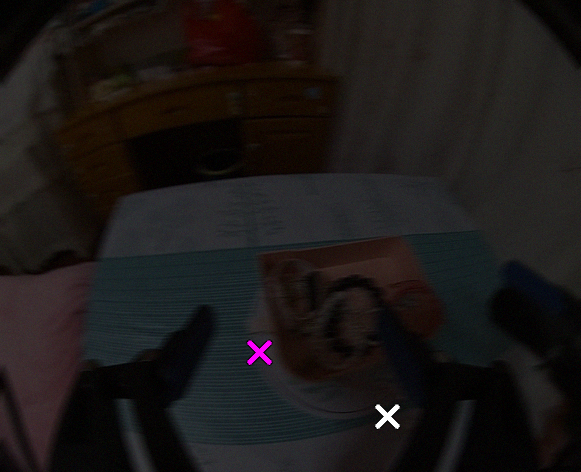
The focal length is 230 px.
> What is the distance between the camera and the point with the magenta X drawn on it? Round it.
Somewhere near 21 centimeters.
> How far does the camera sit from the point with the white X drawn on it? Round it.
The depth is 17 centimeters.
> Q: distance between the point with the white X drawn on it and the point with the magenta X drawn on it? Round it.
It comes to 16 centimeters.
